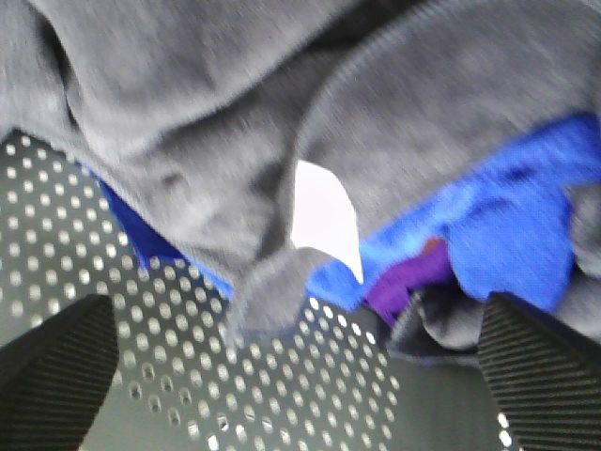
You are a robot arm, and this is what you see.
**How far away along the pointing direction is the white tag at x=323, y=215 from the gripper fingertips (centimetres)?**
Approximately 5.7 centimetres

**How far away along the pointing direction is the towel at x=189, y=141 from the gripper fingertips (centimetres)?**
Approximately 7.7 centimetres

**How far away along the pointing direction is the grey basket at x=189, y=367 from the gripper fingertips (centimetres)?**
Approximately 9.6 centimetres

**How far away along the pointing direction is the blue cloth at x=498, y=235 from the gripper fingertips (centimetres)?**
Approximately 7.9 centimetres

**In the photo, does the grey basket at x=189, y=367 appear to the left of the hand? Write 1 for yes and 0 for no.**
1

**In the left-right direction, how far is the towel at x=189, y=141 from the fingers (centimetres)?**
Left by 4.2 centimetres

